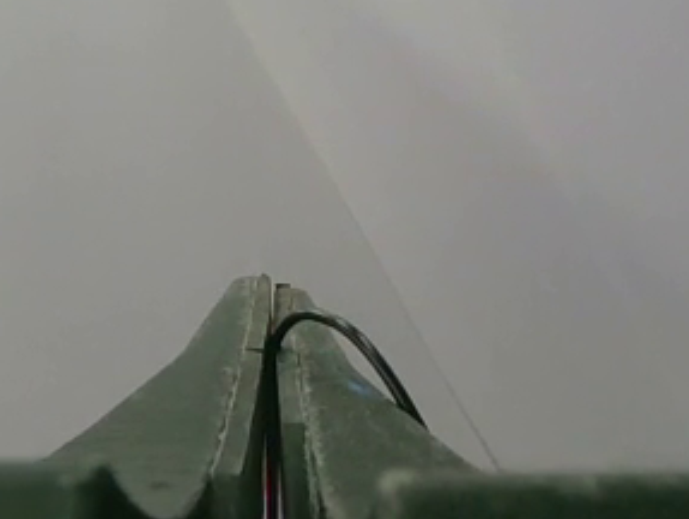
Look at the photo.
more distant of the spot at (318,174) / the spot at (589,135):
the spot at (318,174)
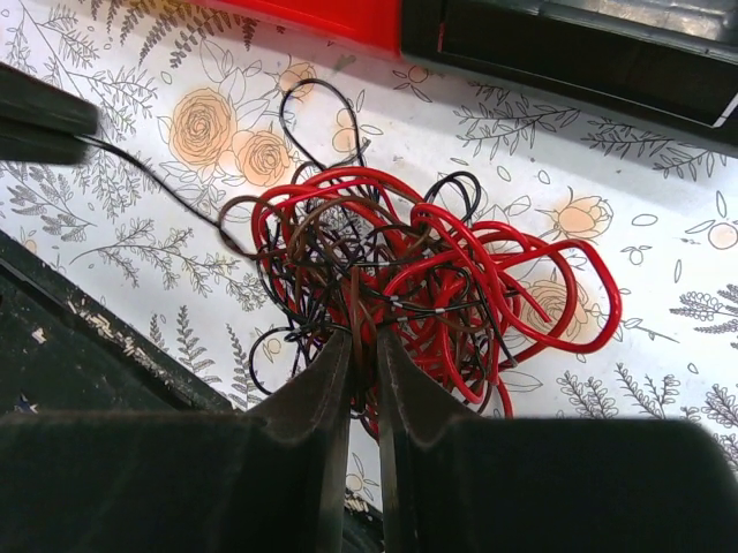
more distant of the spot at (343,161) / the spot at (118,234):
the spot at (118,234)
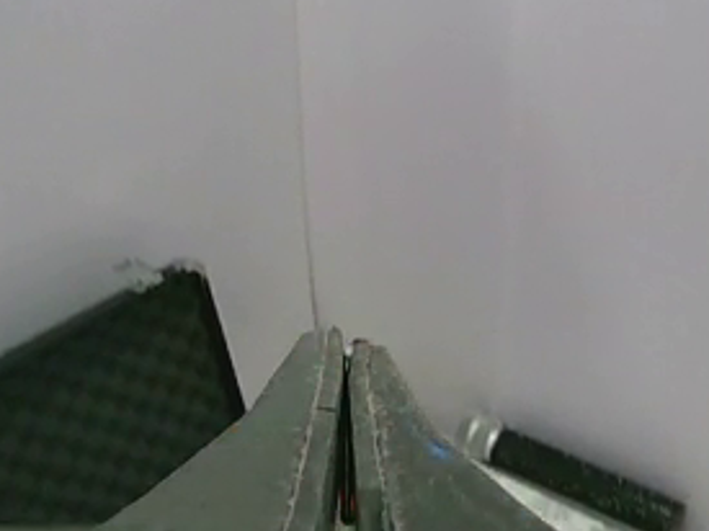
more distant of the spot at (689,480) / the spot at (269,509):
the spot at (689,480)
